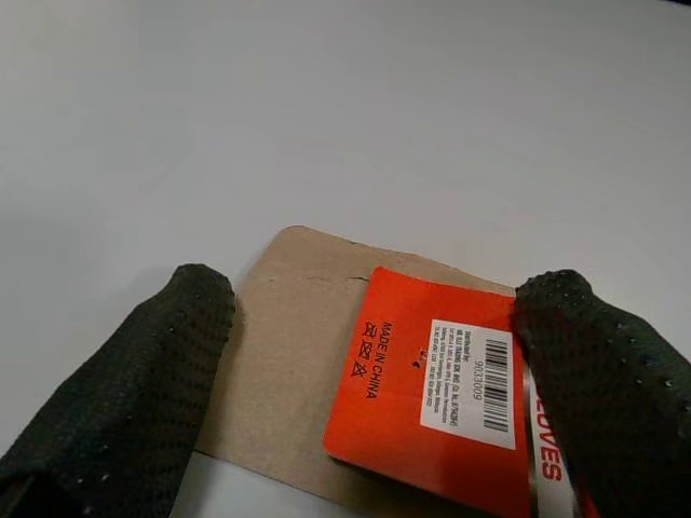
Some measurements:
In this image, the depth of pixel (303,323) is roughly 11.3 centimetres.
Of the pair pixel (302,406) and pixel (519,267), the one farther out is pixel (519,267).
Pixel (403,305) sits 11.7 centimetres from the camera.
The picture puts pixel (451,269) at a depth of 13.0 centimetres.
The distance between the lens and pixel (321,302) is 11.9 centimetres.
